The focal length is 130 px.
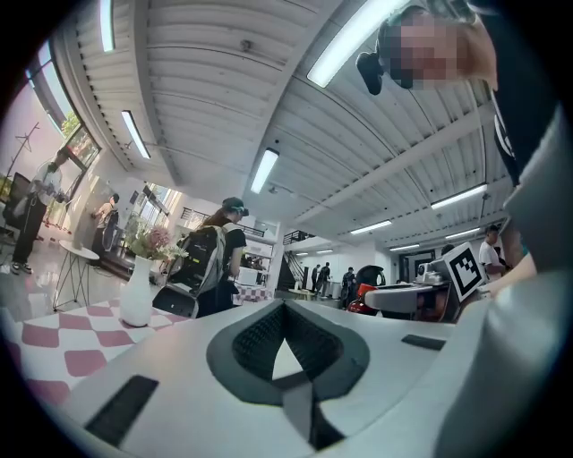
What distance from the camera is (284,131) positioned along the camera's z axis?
1.744 meters

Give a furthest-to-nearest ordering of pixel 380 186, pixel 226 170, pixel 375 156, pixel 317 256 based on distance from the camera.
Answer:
pixel 317 256, pixel 226 170, pixel 380 186, pixel 375 156

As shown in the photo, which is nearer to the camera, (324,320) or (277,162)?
(324,320)

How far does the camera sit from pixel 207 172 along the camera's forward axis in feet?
9.237

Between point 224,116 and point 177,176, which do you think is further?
point 177,176

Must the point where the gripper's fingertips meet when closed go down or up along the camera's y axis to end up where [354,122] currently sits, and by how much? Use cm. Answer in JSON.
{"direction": "up", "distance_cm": 145.0}

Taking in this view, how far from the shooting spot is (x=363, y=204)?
310.6cm

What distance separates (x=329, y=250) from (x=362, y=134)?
5.044 meters

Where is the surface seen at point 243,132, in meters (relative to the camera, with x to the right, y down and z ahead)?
(-0.700, -1.512, 1.825)

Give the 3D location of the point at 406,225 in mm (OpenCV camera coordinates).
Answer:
(3907, -71, 3575)

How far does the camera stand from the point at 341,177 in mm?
2448

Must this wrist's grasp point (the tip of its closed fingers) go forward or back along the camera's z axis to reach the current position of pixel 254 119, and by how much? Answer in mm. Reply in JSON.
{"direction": "forward", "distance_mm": 1490}

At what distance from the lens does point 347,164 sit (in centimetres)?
211.2

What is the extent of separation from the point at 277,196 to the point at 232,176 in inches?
48.33

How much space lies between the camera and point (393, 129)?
4.275 ft

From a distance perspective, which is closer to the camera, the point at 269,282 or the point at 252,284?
the point at 252,284

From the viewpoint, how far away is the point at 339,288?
17.581 feet

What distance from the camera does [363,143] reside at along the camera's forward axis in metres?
1.665

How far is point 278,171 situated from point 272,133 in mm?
844

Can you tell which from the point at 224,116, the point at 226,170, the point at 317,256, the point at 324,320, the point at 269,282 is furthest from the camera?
the point at 317,256

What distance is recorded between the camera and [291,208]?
399.0cm

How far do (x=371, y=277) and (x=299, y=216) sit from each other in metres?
3.505

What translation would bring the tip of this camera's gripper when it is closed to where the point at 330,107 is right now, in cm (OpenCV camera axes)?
(53.0, -154.8, 119.2)

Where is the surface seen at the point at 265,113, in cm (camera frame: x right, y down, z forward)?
(-26.3, -138.6, 132.6)

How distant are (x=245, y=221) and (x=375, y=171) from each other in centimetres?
486.4

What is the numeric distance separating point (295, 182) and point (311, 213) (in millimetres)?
1256

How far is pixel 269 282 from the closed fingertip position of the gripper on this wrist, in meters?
3.958
